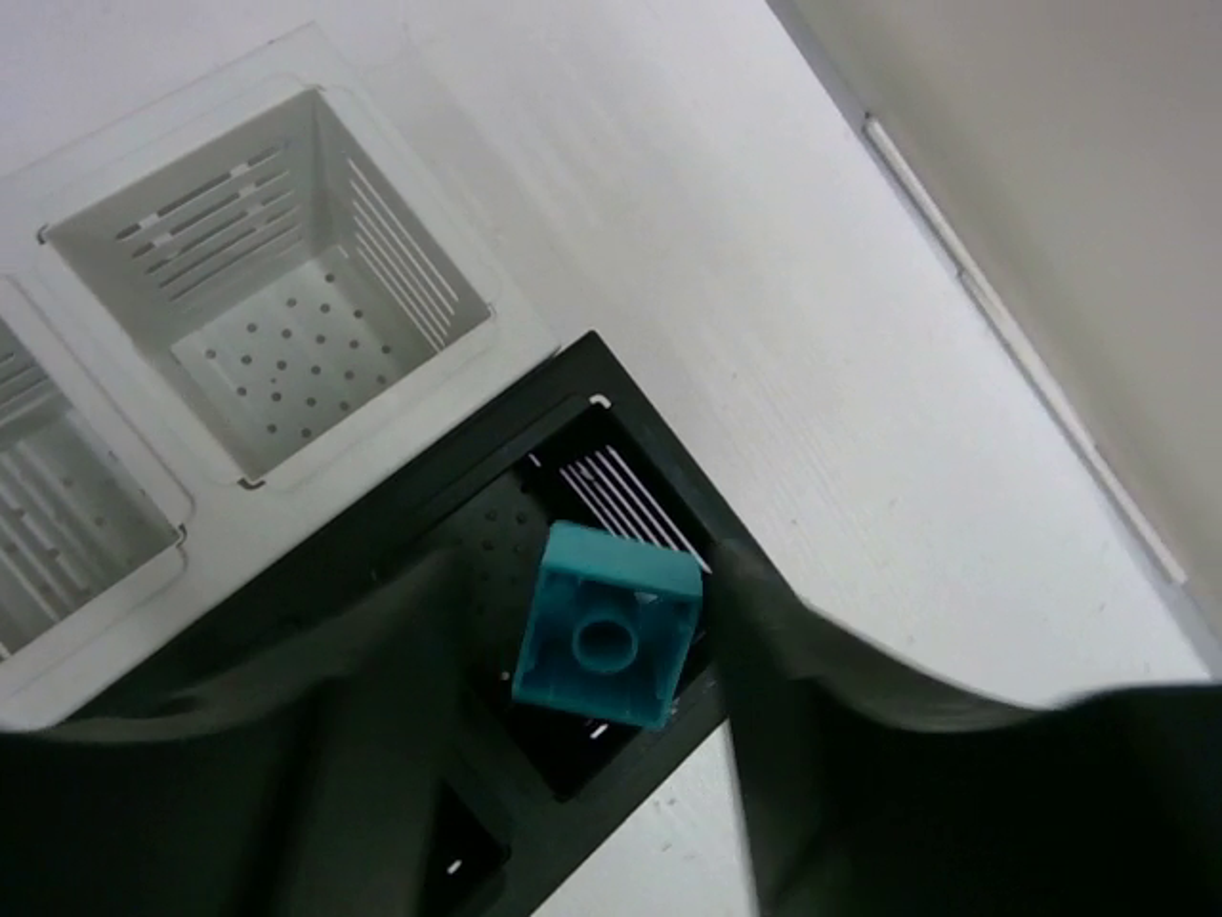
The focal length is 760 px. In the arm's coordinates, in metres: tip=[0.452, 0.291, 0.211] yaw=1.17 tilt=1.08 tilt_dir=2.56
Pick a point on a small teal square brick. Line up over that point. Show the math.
Small teal square brick: at (608, 627)
Spot straight below the gripper: (588, 561)
Offset right in the picture ≈ 0.003 m
Offset up in the picture ≈ -0.013 m
Picture right, in the arm's axes = (cos(yaw), sin(yaw)) = (cos(1.17), sin(1.17)) = (0.390, 0.921)
Picture up, in the arm's axes = (-sin(yaw), cos(yaw)) = (-0.921, 0.390)
Move = offset right × picture right + offset up × picture up = 0.003 × (0.390, 0.921) + (-0.013) × (-0.921, 0.390) = (0.013, -0.002) m
New position = tip + move = (0.452, 0.291) + (0.013, -0.002) = (0.465, 0.289) m
Length of the move = √(0.013² + (-0.002)²) = 0.013 m
Lined up before moving (within 0.02 m)? 0.013 < 0.02, so yes
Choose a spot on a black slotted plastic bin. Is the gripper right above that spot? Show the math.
Black slotted plastic bin: at (648, 423)
Spot straight below the gripper: (588, 561)
Offset right in the picture ≈ 0.030 m
Offset up in the picture ≈ 0.041 m
Picture right, in the arm's axes = (cos(yaw), sin(yaw)) = (cos(1.17), sin(1.17)) = (0.390, 0.921)
Picture up, in the arm's axes = (-sin(yaw), cos(yaw)) = (-0.921, 0.390)
Move = offset right × picture right + offset up × picture up = 0.030 × (0.390, 0.921) + 0.041 × (-0.921, 0.390) = (-0.026, 0.044) m
New position = tip + move = (0.452, 0.291) + (-0.026, 0.044) = (0.426, 0.335) m
Length of the move = √((-0.026)² + 0.044²) = 0.051 m
Lined up (within 0.02 m)? 0.051 ≥ 0.02, so no
